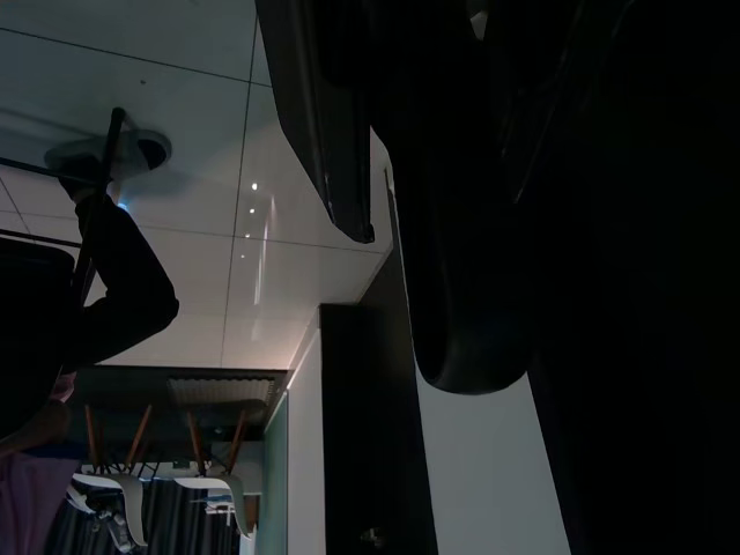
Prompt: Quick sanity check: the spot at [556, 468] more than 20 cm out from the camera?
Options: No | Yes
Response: Yes

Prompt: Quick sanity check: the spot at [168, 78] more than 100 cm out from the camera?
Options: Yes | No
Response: No

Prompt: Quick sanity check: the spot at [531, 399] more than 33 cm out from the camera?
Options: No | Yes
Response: Yes

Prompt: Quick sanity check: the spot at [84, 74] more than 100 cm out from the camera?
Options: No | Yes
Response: No

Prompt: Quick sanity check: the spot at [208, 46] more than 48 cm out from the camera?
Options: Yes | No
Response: Yes

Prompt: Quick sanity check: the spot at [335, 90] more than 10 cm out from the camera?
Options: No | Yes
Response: No

